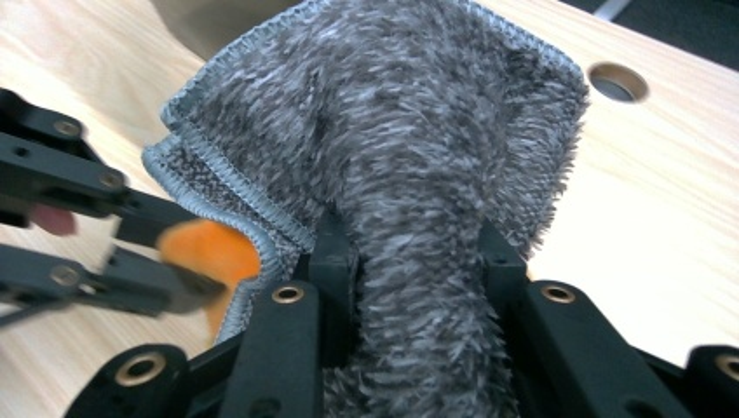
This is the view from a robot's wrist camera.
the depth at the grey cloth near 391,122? 86 millimetres
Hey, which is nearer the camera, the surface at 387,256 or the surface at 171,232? the surface at 387,256
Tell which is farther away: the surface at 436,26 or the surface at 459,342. the surface at 436,26
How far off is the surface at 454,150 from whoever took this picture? 85 millimetres
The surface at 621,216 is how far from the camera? 249 millimetres
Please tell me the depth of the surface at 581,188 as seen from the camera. 259 millimetres
